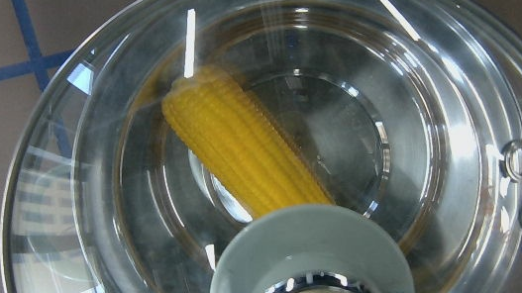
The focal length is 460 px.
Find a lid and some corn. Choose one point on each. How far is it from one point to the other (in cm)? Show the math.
Lid: pixel (428, 123), depth ≈ 28.8 cm
Corn: pixel (210, 111), depth ≈ 26.8 cm
Difference across the image ≈ 13.4 cm
Depth difference = 28.8 - 26.8 = 2.0 cm
Straight-line distance = √(difference across the image² + depth difference²) = √(13.4² + 2.0²) = 13.5 cm
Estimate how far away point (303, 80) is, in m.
0.301
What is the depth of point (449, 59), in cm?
22.7
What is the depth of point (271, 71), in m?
0.288
